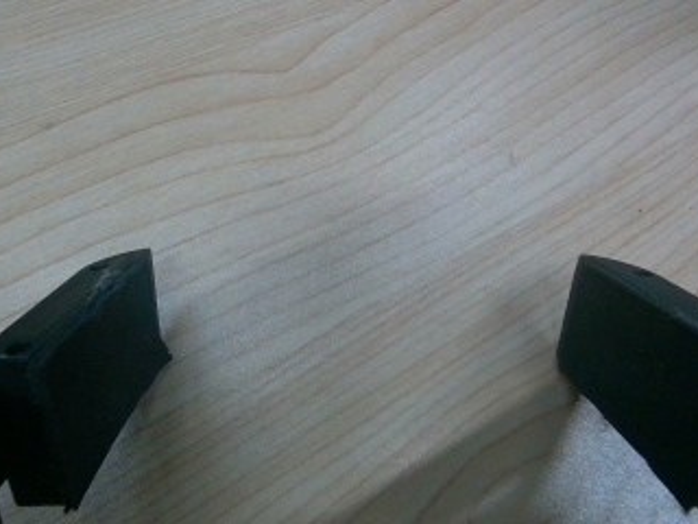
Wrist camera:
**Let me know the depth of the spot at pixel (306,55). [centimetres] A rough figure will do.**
approx. 14 centimetres

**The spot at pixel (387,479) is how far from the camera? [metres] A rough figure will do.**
approx. 0.09 metres

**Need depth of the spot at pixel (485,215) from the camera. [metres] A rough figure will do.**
approx. 0.12 metres

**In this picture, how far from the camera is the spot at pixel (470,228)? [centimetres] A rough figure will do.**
approx. 12 centimetres

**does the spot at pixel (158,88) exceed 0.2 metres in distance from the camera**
no

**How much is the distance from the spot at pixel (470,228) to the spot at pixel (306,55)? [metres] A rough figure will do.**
approx. 0.07 metres

